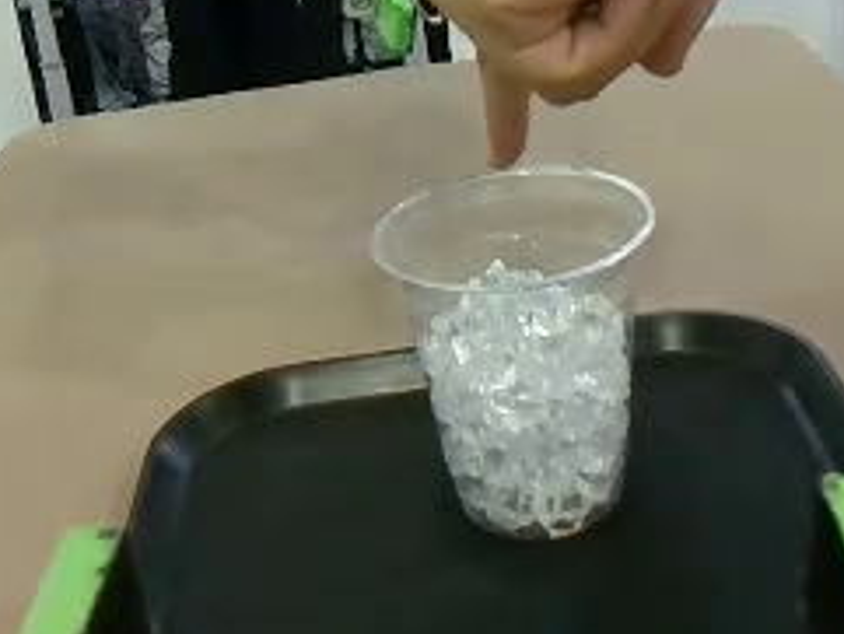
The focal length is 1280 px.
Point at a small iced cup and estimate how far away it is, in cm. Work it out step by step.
Location: (509, 264)
Edges: (478, 522), (520, 171)
Size in the image = sqrt((520 - 478)**2 + (522 - 171)**2) = 354 px
True size ~ 11.6 cm
Distance = focal length * true size / size in the image = 1280 * 11.6 / 354 = 41.9 cm
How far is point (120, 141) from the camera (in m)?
0.894
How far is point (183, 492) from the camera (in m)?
0.460
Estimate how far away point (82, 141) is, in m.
0.908
